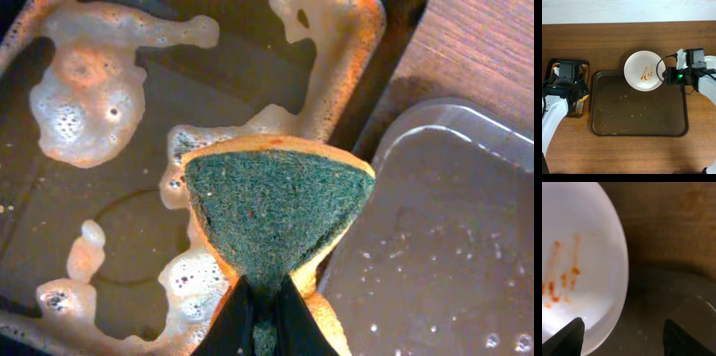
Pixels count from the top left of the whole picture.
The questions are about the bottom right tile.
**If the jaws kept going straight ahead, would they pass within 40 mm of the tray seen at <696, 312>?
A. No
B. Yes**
A.

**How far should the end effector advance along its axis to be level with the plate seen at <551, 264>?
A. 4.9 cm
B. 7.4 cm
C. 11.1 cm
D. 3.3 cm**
B.

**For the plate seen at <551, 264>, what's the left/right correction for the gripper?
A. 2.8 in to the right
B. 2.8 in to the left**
B.

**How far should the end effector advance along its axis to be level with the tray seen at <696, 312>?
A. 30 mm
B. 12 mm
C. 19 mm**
A.

